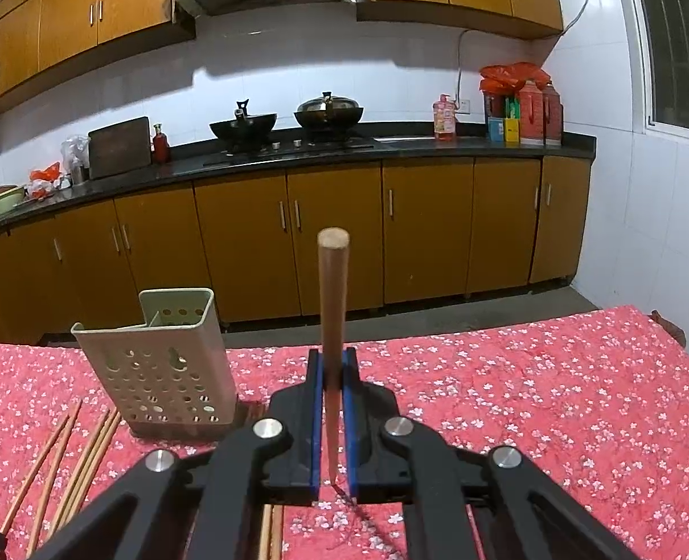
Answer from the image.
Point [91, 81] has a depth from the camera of 140.8 cm.
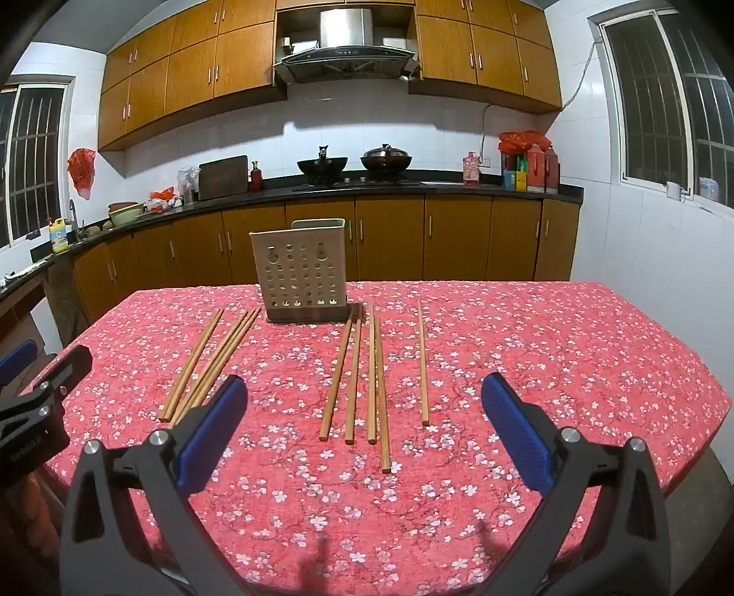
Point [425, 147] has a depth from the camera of 181.7 cm.
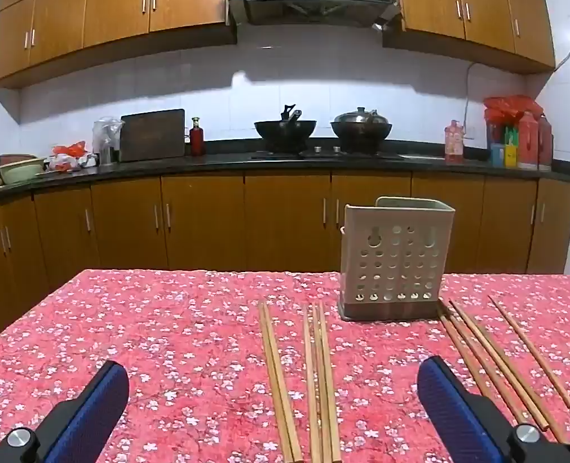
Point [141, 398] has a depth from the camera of 26.6 cm.
